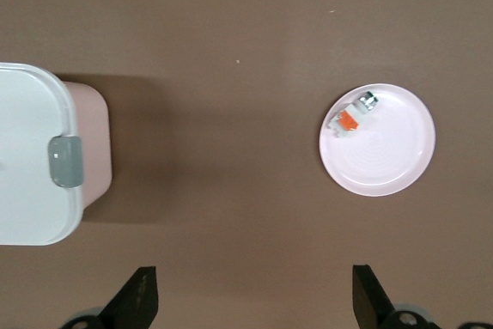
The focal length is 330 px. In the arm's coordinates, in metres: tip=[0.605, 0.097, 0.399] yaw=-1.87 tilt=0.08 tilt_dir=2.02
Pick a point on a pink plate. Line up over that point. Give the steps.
Pink plate: pixel (378, 139)
Spot straight below the gripper: (281, 145)
Gap right in the image ≈ 0.160 m
Gap up in the image ≈ 0.010 m
Image right, in the arm's axes = (cos(yaw), sin(yaw)) = (cos(-1.87), sin(-1.87)) = (-0.295, -0.956)
Image up, in the arm's axes = (-sin(yaw), cos(yaw)) = (0.956, -0.295)
Move = gap right · image right + gap up · image up = 0.160 · (-0.295, -0.956) + 0.010 · (0.956, -0.295) = (-0.038, -0.156) m
New position = tip + move = (0.605, 0.097) + (-0.038, -0.156) = (0.567, -0.059) m
Distance to move = √((-0.038)² + (-0.156)²) = 0.161 m
Lined up before the move (within 0.02 m)? 0.161 ≥ 0.02, so no
